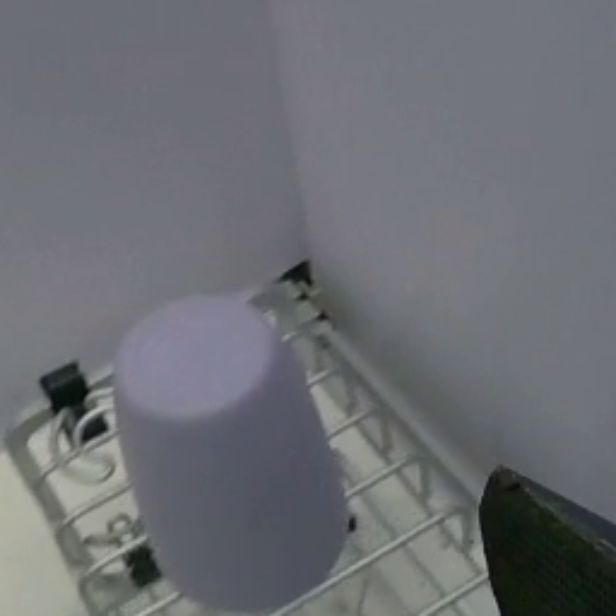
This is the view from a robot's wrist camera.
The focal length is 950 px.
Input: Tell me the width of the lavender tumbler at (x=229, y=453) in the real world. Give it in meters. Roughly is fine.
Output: 0.07
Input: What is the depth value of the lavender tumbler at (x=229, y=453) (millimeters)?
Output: 287
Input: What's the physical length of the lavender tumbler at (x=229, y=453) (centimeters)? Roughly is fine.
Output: 11
